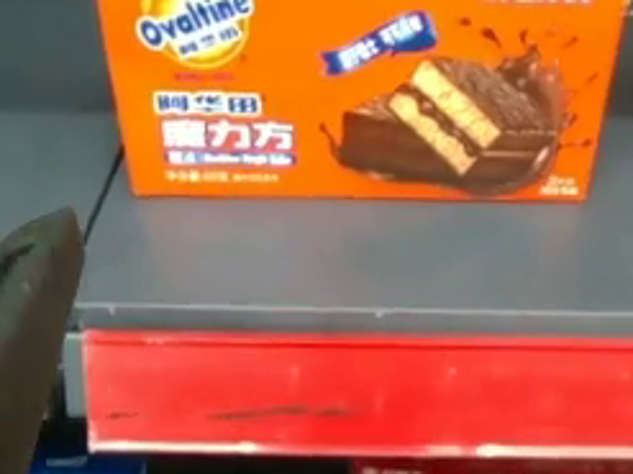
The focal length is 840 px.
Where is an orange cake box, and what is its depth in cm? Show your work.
Location: (362, 44)
Endpoints: (107, 47), (617, 52)
Apparent size = sqrt((617 - 107)**2 + (52 - 47)**2) = 510 px
True size ~ 16.7 cm
Distance from the camera = focal length * true size / apparent size = 840 * 16.7 / 510 = 27.5 cm
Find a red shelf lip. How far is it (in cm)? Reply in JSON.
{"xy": [226, 393], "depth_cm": 26.5}
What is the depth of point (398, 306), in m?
0.266
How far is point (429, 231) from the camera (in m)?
0.297
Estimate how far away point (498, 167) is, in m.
0.302
